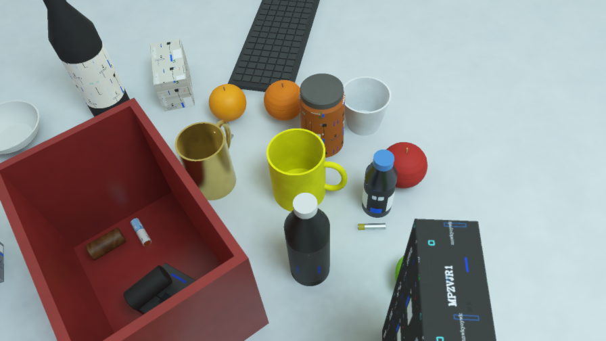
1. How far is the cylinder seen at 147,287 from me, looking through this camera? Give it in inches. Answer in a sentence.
In this image, the depth of the cylinder seen at 147,287 is roughly 27 inches.
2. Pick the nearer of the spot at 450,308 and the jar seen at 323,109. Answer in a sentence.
Comparing how far the spot at 450,308 and the jar seen at 323,109 are from the camera, the nearer is the spot at 450,308.
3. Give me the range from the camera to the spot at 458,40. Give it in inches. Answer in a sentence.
From where the picture was taken, the spot at 458,40 is about 41 inches away.
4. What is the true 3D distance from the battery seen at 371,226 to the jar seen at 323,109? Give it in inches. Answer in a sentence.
The straight-line distance between the battery seen at 371,226 and the jar seen at 323,109 is 8 inches.
